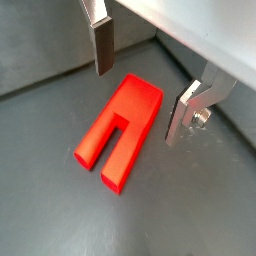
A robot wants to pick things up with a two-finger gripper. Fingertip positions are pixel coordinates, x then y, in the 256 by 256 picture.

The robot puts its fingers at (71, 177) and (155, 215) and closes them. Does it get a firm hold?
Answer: No

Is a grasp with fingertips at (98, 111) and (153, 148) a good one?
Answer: Yes

